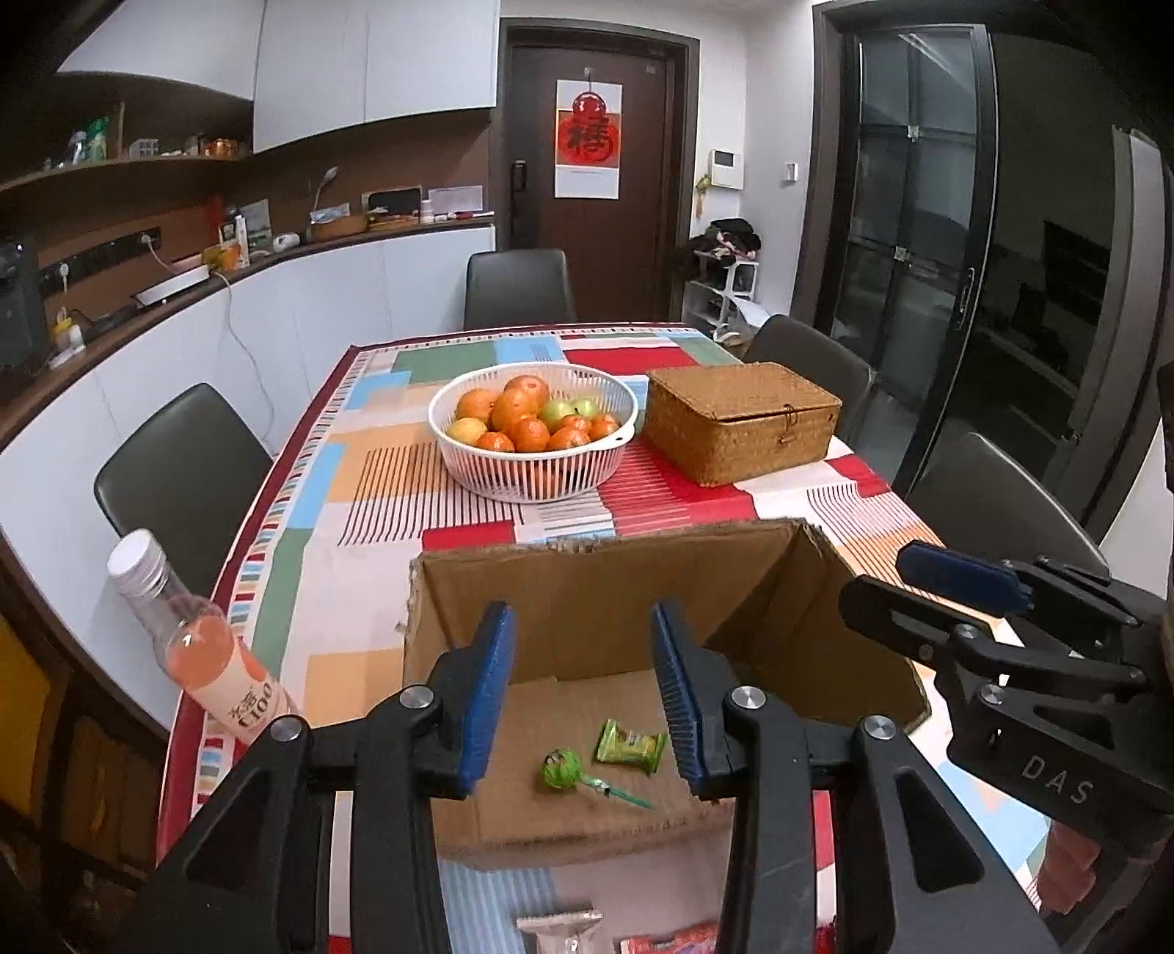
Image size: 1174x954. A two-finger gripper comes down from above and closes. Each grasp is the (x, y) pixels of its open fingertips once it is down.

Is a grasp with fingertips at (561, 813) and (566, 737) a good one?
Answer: Yes

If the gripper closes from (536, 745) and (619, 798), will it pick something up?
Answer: No

